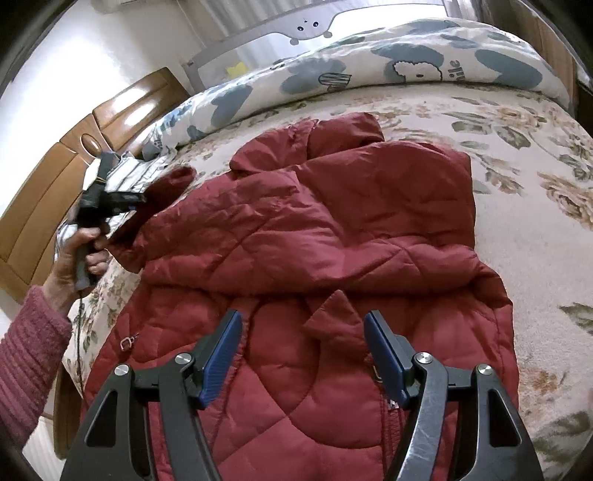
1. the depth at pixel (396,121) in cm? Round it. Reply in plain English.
The distance from the camera to pixel (396,121) comes out to 35 cm.
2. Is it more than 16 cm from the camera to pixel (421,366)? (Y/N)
N
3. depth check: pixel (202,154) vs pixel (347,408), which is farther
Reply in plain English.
Looking at pixel (202,154) and pixel (347,408), the one further back is pixel (202,154).
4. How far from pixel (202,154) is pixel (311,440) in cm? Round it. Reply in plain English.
From pixel (311,440) to pixel (202,154) it is 75 cm.
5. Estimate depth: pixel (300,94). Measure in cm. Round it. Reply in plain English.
The scene depth at pixel (300,94) is 58 cm.
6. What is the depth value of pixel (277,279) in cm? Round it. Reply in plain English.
The distance between the lens and pixel (277,279) is 18 cm.
